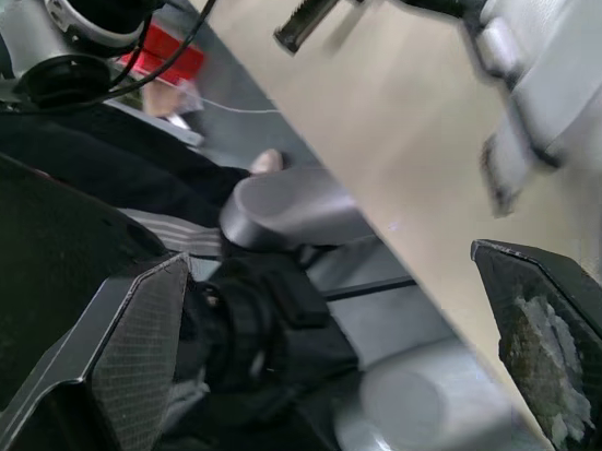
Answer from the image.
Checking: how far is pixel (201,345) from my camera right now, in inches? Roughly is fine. 10 inches
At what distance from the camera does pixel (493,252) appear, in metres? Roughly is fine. 0.10 metres
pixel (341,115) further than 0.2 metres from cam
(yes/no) Yes
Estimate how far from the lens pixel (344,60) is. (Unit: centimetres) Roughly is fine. 26 centimetres
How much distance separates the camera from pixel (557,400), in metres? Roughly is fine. 0.07 metres
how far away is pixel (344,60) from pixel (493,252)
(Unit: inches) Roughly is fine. 8 inches
